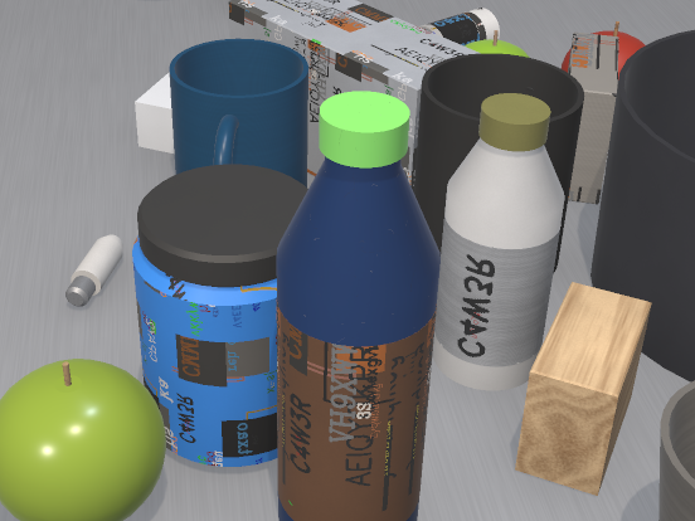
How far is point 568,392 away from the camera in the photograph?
0.472m

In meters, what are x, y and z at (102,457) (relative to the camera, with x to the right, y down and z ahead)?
(-0.092, 0.074, 0.435)

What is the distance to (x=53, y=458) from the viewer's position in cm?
43.1

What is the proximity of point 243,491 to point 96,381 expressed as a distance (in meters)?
0.086

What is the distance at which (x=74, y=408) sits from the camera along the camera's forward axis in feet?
1.439

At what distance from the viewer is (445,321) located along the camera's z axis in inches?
21.46

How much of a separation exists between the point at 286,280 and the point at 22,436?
12.3cm

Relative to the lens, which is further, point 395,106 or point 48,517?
point 48,517

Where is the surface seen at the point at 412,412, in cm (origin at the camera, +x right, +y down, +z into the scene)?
(2.4, 5.6, 42.7)

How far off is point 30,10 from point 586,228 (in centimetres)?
49.7

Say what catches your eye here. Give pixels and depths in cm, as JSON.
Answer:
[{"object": "jar", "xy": [213, 307], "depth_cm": 44.8}, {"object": "bottle", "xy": [355, 341], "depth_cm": 39.6}, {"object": "block", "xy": [582, 388], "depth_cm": 46.8}]

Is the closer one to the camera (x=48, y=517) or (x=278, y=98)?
(x=48, y=517)

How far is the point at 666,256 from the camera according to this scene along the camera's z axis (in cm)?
54.0

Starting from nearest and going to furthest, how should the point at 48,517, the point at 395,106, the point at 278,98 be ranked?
the point at 395,106
the point at 48,517
the point at 278,98

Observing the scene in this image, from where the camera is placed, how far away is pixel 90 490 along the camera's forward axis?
43.5 centimetres

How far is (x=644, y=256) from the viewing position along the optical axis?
555mm

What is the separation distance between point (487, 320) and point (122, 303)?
19.6 centimetres

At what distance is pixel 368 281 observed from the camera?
38.5 cm
